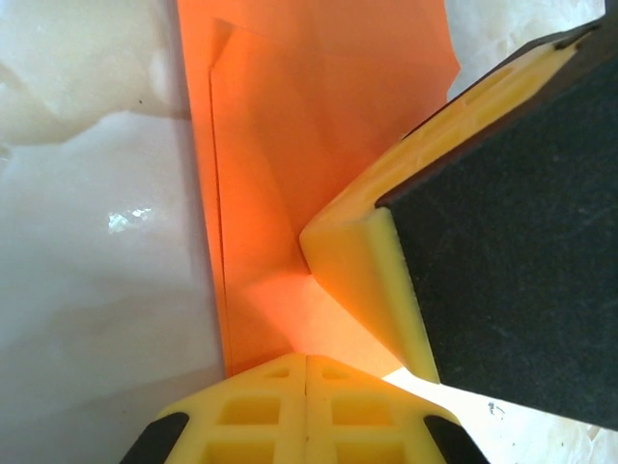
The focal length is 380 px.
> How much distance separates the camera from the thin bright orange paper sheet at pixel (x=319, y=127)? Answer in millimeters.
97
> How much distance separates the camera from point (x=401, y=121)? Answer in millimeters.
118
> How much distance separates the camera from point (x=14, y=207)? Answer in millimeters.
62
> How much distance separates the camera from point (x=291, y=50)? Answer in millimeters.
91
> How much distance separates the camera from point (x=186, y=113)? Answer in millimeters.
78
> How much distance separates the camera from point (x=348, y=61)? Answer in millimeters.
102
